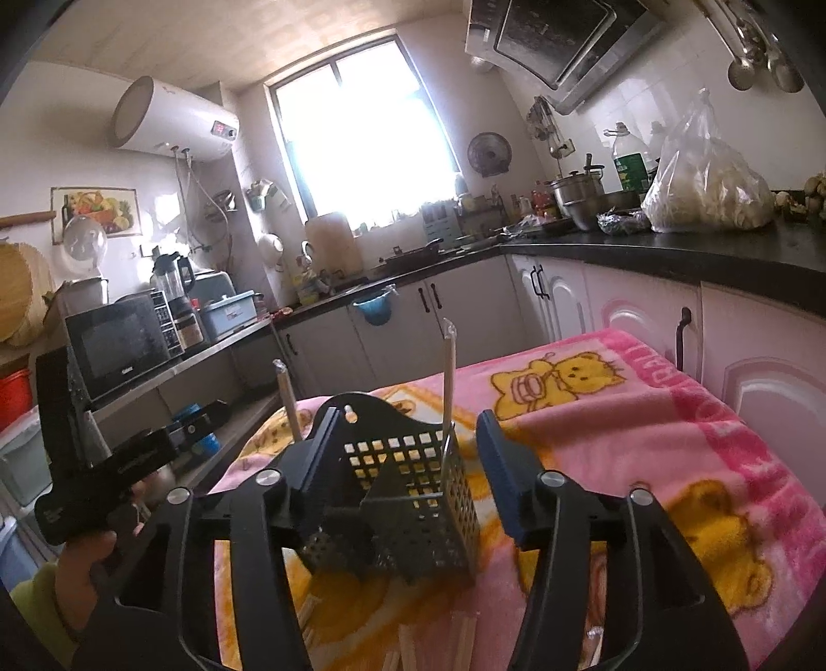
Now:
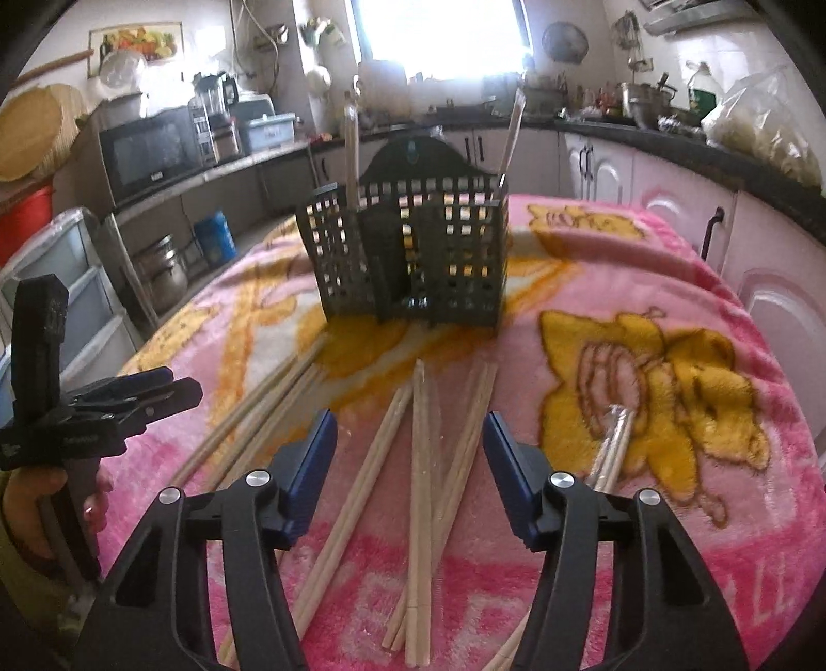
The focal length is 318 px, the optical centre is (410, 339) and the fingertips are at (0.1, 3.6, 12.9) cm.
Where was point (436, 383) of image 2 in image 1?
[421, 647]
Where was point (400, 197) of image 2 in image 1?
[351, 458]
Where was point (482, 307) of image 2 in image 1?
[453, 563]
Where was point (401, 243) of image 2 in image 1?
[360, 522]
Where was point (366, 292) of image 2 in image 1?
[340, 558]
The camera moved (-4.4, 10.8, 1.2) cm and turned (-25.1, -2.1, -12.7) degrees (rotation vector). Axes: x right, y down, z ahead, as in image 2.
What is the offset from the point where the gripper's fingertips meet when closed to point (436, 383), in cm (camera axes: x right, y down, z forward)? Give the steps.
Same point in image 1: (421, 647)
Lens distortion: too large to triangulate
Estimated depth ≈ 22.4 cm
Right of the camera = (x - centre x) × depth / focal length = (436 - 410) × 22.4 / 318 = 1.8 cm
Down from the camera = (y - centre y) × depth / focal length = (383 - 339) × 22.4 / 318 = 3.1 cm
From the fingertips = (right, down, depth) - fingertips = (1.8, 3.1, 22.4) - (0.1, 3.6, 12.9) = (1.7, -0.5, 9.5) cm
Would the fingertips close on that exact spot? no
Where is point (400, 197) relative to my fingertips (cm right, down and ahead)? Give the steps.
Same point in image 1: (351, 458)
Lens distortion: too large to triangulate
Estimated depth ≈ 28.5 cm
Right of the camera ≈ -1.0 cm
Down from the camera ≈ -13.7 cm
From the fingertips = (right, down, depth) - fingertips = (-1.0, -13.7, 28.5) - (0.1, 3.6, 12.9) = (-1.1, -17.3, 15.6) cm
Would the fingertips close on that exact spot? no
